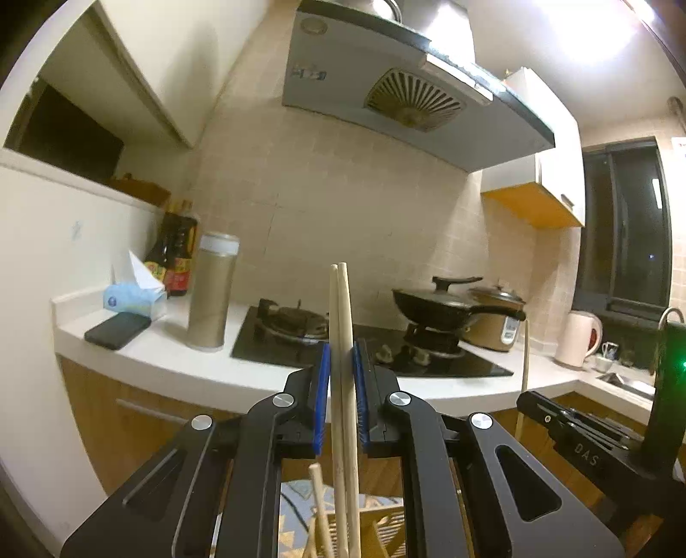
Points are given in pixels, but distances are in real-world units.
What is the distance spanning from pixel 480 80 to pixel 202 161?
0.94 m

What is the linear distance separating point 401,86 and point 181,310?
91.6 centimetres

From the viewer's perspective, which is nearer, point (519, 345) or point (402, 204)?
point (402, 204)

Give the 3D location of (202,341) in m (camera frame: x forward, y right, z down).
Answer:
(0.396, -0.239, 0.095)

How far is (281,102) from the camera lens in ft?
2.71

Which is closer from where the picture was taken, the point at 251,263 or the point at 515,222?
the point at 251,263

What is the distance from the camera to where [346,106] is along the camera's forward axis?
2.704 feet

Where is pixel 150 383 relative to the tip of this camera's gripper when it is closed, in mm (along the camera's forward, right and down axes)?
(164, -286, 112)

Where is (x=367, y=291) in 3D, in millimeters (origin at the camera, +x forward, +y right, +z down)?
(1003, 92, 24)

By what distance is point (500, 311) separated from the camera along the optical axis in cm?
53.3

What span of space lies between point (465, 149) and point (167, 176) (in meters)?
1.15

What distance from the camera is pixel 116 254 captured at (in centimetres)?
44.6

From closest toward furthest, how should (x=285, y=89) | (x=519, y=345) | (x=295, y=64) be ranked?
1. (x=295, y=64)
2. (x=285, y=89)
3. (x=519, y=345)

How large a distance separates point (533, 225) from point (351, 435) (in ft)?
5.37

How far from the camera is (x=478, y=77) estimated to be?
0.47m

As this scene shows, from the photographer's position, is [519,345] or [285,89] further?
[519,345]

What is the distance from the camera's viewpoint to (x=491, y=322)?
2.989 ft

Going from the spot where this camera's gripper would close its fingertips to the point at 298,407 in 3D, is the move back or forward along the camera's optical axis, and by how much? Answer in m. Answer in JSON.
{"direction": "back", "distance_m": 0.051}

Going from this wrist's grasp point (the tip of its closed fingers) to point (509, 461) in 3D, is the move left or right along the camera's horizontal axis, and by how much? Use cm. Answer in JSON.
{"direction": "right", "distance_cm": 4.7}

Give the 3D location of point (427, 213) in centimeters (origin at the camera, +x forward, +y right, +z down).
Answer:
(103.5, 35.1, -29.8)

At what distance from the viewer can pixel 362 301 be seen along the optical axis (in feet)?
3.29

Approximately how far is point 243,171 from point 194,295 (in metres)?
0.61

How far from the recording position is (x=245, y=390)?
13.21 inches

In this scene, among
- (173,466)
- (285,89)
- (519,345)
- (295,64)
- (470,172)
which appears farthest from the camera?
(519,345)

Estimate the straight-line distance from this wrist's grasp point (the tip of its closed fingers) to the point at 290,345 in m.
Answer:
0.43

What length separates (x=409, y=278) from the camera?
104.5cm

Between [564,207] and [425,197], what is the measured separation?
68.1 centimetres
